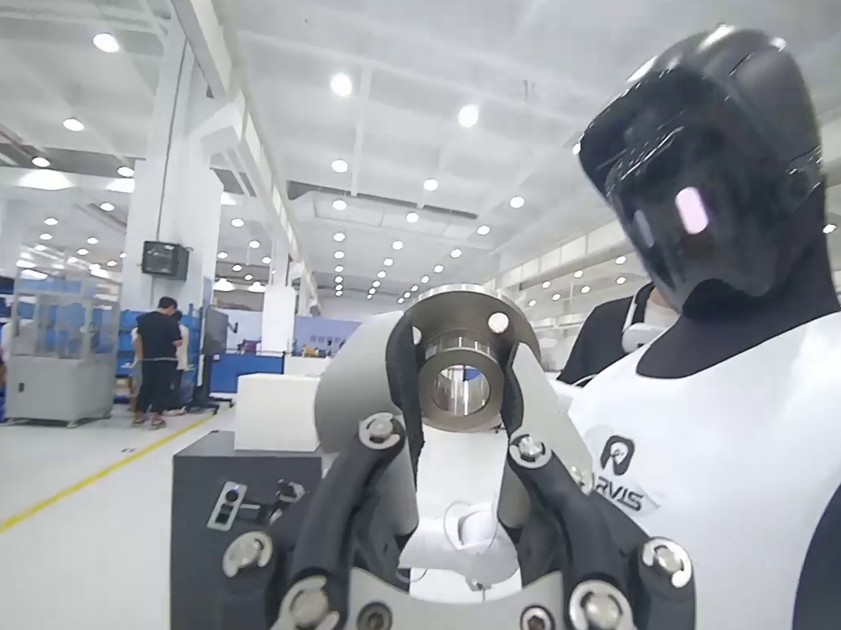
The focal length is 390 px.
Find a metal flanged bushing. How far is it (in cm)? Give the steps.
Position in the image: (470, 327)
Opposite edges: (465, 284), (487, 428)
Size in the image = √((487 − 465)² + (428 − 284)²) = 146 px
True size ≈ 5.3 cm
Distance from the camera = focal length × true size ÷ size in the image = 390 × 5.3 ÷ 146 = 14.2 cm
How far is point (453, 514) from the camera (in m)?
0.715
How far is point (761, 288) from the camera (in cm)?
30.9
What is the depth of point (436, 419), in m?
0.140
